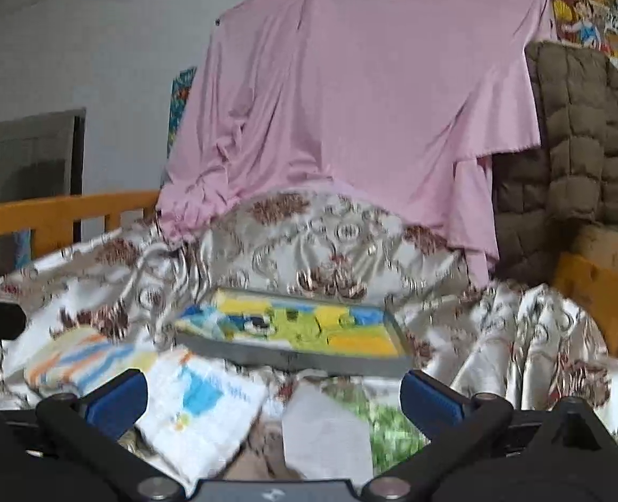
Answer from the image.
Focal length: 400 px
farther object (the point at <96, 368> | the point at <284, 145>): the point at <284, 145>
depth separation the point at <319, 148> to the point at <28, 159>: 0.34 meters
distance the point at <284, 145> to the point at <185, 50>: 0.62 meters
depth to the point at <222, 175>: 1.27 meters
